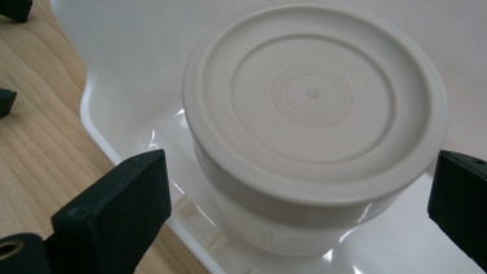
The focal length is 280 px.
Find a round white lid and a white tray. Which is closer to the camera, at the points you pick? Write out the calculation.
Round white lid: at (314, 100), depth: about 8.8 cm
White tray: at (133, 30), depth: about 13.2 cm
Compare the depths: 8.8 < 13.2
Closer to the camera: round white lid
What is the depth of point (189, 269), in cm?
14.0
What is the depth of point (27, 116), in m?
0.182
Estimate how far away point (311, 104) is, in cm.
8.7
